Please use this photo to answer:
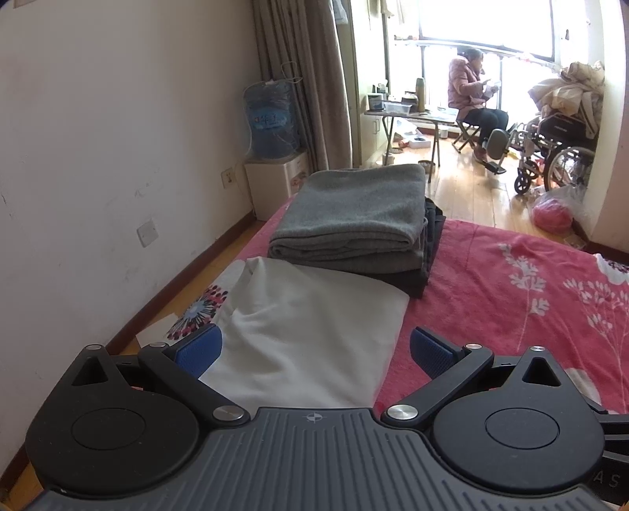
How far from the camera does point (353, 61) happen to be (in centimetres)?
138.0

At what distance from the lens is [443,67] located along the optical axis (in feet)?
7.184

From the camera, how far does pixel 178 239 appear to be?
1.094m

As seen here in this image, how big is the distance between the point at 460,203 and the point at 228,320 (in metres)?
1.667

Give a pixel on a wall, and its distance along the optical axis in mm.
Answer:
(98, 137), 668 mm

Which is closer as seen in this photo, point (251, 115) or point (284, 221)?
point (284, 221)

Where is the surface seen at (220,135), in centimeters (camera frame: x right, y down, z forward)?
(-41.4, -53.8, 116.7)

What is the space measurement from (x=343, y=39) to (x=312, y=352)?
1.661 metres

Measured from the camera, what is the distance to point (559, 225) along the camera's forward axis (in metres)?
1.225

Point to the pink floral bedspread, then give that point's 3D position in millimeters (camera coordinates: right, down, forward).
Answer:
(511, 298), at (292, 59, 366)

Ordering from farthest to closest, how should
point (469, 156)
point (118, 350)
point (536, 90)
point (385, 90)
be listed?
point (469, 156), point (385, 90), point (536, 90), point (118, 350)

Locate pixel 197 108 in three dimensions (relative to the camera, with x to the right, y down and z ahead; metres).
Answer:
(-0.471, -0.601, 1.004)

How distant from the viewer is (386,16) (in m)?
1.600

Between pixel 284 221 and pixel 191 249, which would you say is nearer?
pixel 284 221

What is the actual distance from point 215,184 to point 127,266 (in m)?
0.537

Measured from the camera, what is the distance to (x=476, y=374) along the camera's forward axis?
7.5 centimetres

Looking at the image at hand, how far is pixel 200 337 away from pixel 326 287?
0.782 feet

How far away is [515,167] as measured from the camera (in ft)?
6.139

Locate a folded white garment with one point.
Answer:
[307,334]

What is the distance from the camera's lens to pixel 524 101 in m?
1.987
